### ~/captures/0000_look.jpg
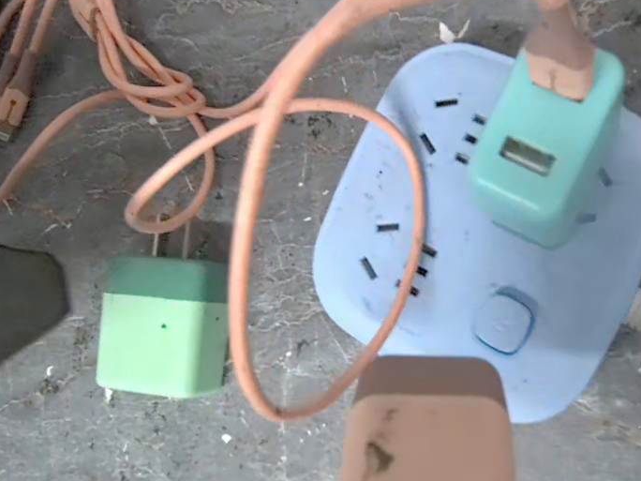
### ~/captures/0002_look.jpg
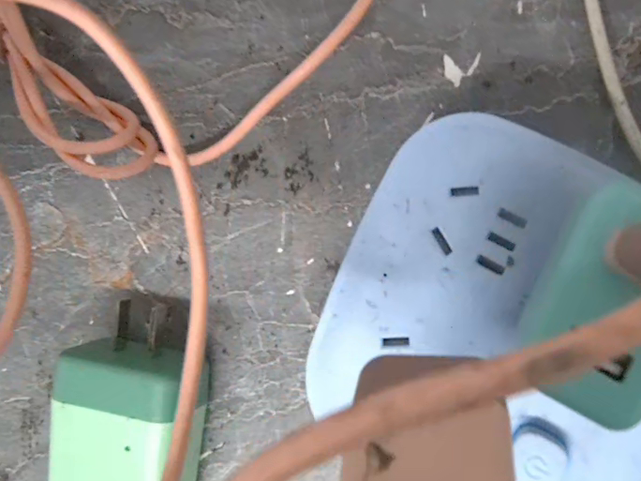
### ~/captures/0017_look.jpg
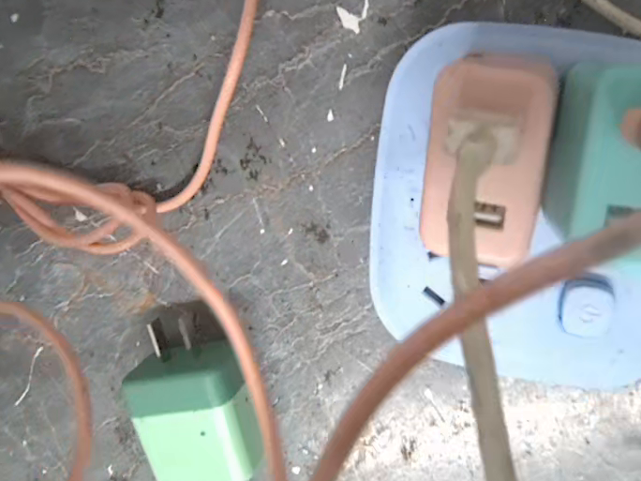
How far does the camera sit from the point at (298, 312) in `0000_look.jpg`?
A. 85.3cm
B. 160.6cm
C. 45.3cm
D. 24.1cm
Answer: D
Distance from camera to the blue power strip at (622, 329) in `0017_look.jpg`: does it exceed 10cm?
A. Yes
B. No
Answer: A
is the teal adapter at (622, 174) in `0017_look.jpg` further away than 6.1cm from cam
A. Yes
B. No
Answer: A
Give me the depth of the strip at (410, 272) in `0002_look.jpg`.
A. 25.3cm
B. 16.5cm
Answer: B
